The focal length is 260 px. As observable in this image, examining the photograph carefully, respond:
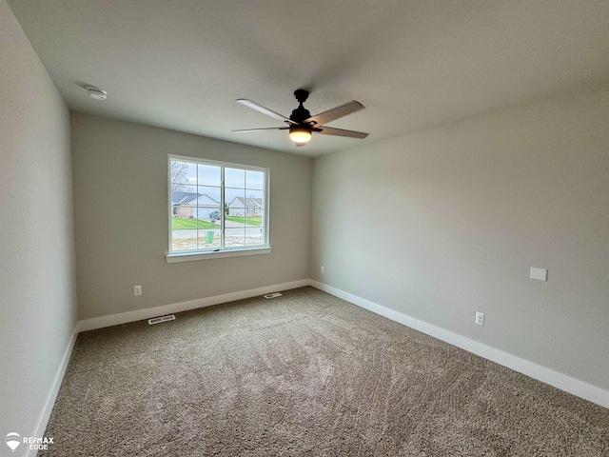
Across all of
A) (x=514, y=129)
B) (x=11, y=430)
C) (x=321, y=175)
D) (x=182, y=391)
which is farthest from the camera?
(x=321, y=175)

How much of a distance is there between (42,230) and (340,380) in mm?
2552

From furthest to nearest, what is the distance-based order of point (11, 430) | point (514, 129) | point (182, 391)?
1. point (514, 129)
2. point (182, 391)
3. point (11, 430)

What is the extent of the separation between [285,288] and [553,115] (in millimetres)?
4056

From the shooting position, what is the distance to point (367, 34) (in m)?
1.51

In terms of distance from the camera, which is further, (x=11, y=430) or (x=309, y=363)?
(x=309, y=363)

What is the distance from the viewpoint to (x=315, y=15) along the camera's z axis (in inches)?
54.3

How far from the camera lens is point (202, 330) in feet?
10.1

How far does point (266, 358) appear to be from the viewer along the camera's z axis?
2.54 meters

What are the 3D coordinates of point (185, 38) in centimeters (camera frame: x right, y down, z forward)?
(-73, -116, 158)

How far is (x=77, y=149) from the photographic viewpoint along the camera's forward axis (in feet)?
9.36

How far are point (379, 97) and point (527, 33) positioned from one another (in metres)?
1.05

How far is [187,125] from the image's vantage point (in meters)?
3.19

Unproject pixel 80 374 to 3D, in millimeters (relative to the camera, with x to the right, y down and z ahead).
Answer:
(-1917, 1249, 2209)

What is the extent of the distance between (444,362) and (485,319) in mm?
634

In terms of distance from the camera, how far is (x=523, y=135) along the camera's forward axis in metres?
2.38

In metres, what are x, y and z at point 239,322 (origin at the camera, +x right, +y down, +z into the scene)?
(-0.84, 1.21, 3.33)

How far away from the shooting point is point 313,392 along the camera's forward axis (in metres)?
2.06

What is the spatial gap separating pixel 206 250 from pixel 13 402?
2.66 m

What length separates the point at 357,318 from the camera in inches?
139

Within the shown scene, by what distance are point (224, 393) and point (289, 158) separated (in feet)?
11.8

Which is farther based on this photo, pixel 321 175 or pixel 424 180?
pixel 321 175

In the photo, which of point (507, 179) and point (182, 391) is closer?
point (182, 391)
